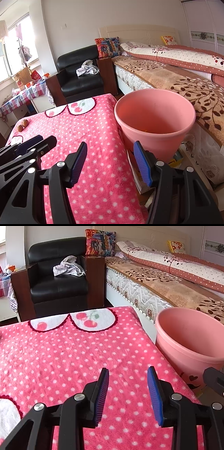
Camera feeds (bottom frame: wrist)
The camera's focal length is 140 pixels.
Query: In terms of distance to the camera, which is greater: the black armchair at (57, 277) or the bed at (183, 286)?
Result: The black armchair.
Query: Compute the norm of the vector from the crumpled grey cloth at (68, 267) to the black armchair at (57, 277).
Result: 0.161m.
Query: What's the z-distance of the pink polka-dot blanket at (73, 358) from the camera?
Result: 0.263m.
